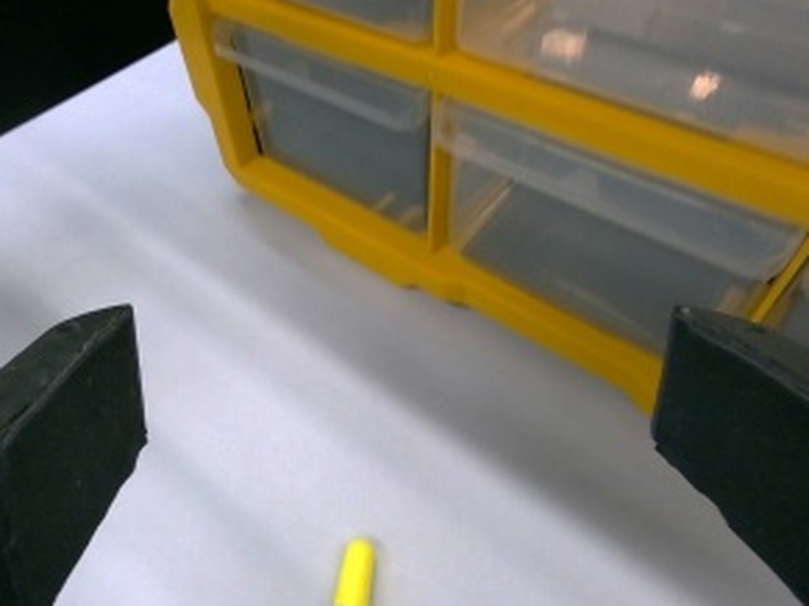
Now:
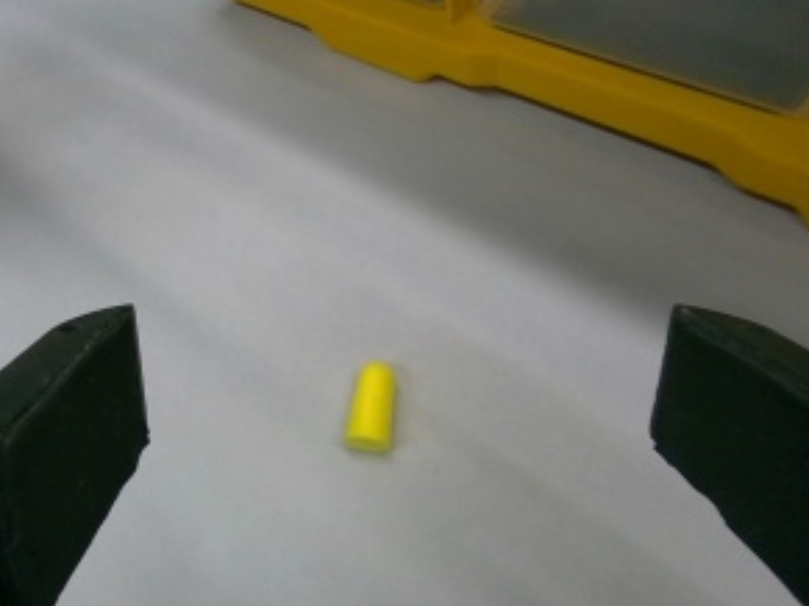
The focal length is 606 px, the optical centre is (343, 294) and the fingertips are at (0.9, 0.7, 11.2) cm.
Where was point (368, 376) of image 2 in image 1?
[353, 551]
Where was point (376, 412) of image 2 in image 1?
[359, 585]
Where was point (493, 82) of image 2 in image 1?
[463, 301]
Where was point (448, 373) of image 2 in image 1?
[417, 551]
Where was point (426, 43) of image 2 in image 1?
[409, 264]
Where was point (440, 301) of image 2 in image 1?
[413, 485]
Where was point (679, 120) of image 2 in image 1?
[603, 360]
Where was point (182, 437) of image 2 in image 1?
[194, 592]
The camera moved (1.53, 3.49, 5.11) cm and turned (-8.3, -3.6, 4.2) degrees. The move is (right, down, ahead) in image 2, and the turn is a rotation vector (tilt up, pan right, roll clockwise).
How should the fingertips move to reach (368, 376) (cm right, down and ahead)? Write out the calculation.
Match in image 1: (353, 551)
Lens distortion: small
With the camera's turn undone = (353, 551) rotated by (8.3, 3.6, -4.2) degrees = (405, 451)
Shift in y = 451 - 376 = 75 px
Pixels from centre = 451 - 294 = 157 px
Depth = (focal length * move down - pixels from centre * move ahead) / shift = (606 * 3.49 - 157 * 5.11) / 75 = (2114.94 - 802.27) / 75 = 1312.67 / 75 = 17.5 cm
Right of the camera = (x - centre x) * depth / focal length = (368 - 343) * 17.5 / 606 = 0.7 cm
Down from the camera = (y - centre y) * depth / focal length = (376 - 294) * 17.5 / 606 = 2.4 cm
Offset = (right, down, depth) - fingertips = (0.7, 2.4, 17.5) - (0.9, 0.7, 11.2) = (-0.2, 1.7, 6.3) cm
Would closing now pinch that exact spot? no
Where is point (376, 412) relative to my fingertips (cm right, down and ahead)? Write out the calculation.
Match in image 1: (359, 585)
Lens distortion: small
With the camera's turn undone = (359, 585) rotated by (8.3, 3.6, -4.2) degrees = (412, 481)
Shift in y = 481 - 412 = 69 px
Pixels from centre = 481 - 294 = 187 px
Depth = (focal length * move down - pixels from centre * move ahead) / shift = (606 * 3.49 - 187 * 5.11) / 69 = (2114.94 - 955.57) / 69 = 1159.37 / 69 = 16.8 cm
Right of the camera = (x - centre x) * depth / focal length = (376 - 343) * 16.8 / 606 = 0.9 cm
Down from the camera = (y - centre y) * depth / focal length = (412 - 294) * 16.8 / 606 = 3.3 cm
Offset = (right, down, depth) - fingertips = (0.9, 3.3, 16.8) - (0.9, 0.7, 11.2) = (0.0, 2.6, 5.6) cm
Would closing now pinch that exact spot? no
